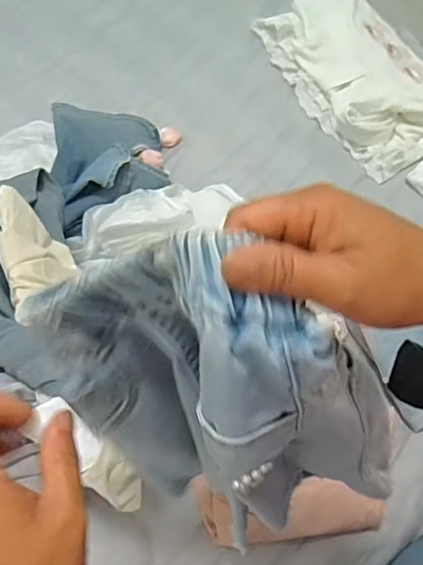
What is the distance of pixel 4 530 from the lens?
0.263 metres

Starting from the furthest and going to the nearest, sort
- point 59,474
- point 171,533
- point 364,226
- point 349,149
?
point 349,149
point 171,533
point 59,474
point 364,226

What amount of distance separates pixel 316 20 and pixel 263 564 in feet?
2.887

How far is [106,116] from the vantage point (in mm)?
962

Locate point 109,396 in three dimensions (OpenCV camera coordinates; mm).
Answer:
(-71, 79, 393)

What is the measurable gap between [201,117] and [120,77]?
170mm

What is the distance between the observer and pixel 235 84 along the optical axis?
39.66 inches

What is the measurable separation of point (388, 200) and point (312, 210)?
28.71 inches

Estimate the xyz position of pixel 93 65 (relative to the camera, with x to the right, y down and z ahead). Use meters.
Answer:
(-0.208, -0.382, 1.043)

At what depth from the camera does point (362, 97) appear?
0.965 m

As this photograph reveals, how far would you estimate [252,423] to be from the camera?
295mm

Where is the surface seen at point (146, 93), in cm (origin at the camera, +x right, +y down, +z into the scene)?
(-11.3, -32.5, 101.5)

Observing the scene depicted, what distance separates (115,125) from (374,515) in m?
0.705

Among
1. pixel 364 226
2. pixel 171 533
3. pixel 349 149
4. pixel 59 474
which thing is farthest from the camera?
pixel 349 149

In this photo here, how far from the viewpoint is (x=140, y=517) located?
2.357 ft

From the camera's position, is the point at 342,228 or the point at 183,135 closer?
the point at 342,228

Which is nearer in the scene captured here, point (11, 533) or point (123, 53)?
point (11, 533)

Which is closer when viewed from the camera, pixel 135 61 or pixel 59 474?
pixel 59 474

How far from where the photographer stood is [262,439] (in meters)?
0.305

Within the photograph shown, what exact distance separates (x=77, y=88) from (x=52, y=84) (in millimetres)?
44

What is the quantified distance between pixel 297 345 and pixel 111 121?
785mm

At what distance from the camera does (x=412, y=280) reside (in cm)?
25.2

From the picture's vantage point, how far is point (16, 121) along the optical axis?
0.983m
